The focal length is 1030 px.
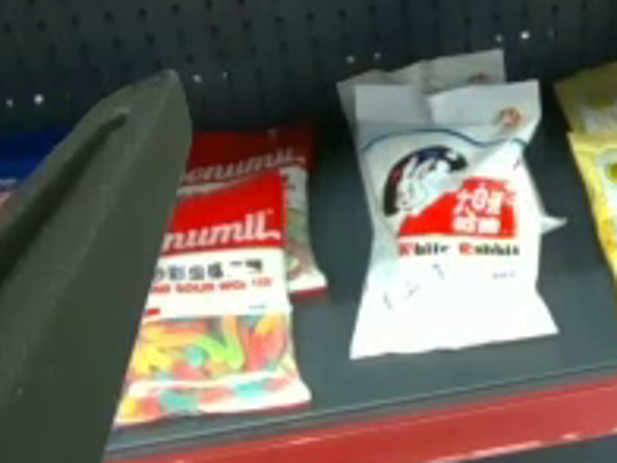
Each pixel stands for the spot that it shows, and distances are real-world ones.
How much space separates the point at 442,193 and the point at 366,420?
0.171 meters

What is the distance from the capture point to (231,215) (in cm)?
79.1

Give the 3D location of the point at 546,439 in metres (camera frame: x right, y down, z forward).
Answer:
(0.167, 0.146, 0.717)

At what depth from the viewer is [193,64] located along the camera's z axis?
0.860 m

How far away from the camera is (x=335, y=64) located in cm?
87.4

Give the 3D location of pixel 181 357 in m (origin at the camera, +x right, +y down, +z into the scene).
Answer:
(-0.081, 0.084, 0.730)

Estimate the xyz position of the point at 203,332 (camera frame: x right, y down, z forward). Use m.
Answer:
(-0.068, 0.068, 0.738)

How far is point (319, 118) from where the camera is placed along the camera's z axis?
2.974 feet

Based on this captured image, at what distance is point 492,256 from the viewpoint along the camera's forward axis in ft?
2.428

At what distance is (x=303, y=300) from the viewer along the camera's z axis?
2.552 ft

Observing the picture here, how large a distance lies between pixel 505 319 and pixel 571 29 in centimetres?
28.6

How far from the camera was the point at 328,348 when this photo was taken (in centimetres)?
74.5

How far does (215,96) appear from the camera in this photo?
0.885m

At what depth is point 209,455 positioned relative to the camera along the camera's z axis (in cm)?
70.7

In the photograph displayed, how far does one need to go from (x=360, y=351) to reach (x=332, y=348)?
20 millimetres
